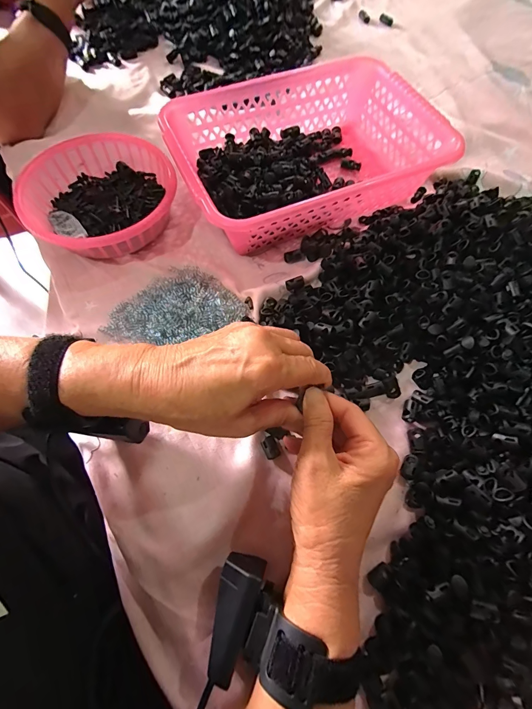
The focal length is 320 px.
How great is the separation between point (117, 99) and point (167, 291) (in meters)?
0.376

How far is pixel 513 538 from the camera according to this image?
0.771 ft

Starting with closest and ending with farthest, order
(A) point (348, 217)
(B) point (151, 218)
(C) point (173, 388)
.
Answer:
1. (C) point (173, 388)
2. (B) point (151, 218)
3. (A) point (348, 217)

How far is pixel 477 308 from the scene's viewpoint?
30.4 centimetres

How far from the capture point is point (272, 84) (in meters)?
0.411

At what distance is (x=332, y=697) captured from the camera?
0.177 m

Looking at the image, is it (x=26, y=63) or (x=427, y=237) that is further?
(x=26, y=63)

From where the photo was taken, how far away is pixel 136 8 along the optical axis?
0.586 metres

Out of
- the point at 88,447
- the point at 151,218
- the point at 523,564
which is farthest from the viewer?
the point at 151,218

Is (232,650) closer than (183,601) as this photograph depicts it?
Yes

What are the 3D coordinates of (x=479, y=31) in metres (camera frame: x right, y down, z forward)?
(0.392, -0.595, 0.594)

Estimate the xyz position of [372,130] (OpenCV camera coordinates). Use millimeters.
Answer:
(151, -317, 457)

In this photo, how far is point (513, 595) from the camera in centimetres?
22.8

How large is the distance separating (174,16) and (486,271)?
0.686 m

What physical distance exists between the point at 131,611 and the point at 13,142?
1.917 feet

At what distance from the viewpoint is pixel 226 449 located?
298 millimetres

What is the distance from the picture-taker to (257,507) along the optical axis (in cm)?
27.8

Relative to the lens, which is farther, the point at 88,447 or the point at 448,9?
the point at 448,9

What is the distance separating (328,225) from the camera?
1.305 ft

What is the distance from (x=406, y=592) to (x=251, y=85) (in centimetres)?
55.1

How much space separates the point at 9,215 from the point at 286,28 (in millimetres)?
602

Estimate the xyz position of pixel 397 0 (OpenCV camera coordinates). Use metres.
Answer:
(0.265, -0.716, 0.653)

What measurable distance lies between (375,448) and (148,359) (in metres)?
0.164
